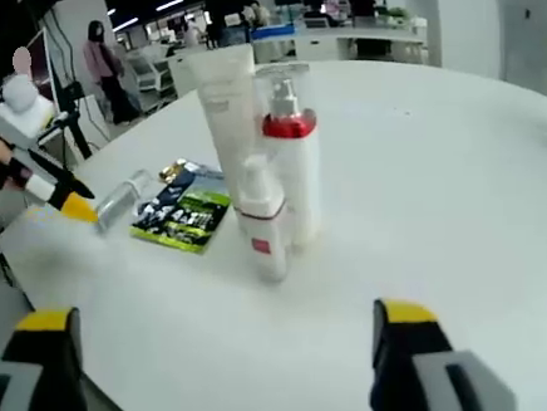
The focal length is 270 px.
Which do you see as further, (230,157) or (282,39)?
(282,39)

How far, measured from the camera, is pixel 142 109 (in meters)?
3.094

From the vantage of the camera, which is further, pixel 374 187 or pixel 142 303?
pixel 374 187

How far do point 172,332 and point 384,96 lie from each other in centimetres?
63.5

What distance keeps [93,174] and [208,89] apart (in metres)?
0.431

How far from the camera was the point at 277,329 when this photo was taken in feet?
0.641

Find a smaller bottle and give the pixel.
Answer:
(260, 223)

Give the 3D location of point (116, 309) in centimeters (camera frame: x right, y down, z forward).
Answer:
(-15.2, 10.9, 21.5)

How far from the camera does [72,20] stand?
254.5 cm

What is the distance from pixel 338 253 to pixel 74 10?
513.6 cm

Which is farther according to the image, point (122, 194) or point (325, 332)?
point (122, 194)

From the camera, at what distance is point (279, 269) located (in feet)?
0.716

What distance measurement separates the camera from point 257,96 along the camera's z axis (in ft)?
0.621

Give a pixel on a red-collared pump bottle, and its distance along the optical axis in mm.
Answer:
(289,160), 196 mm

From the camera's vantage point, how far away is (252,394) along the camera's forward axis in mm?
154

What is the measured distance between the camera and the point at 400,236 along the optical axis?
0.817 ft

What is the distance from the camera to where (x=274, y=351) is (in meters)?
0.181

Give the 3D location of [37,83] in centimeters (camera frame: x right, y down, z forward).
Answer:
(-62.7, -33.1, 43.8)

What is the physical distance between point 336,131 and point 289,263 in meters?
0.286
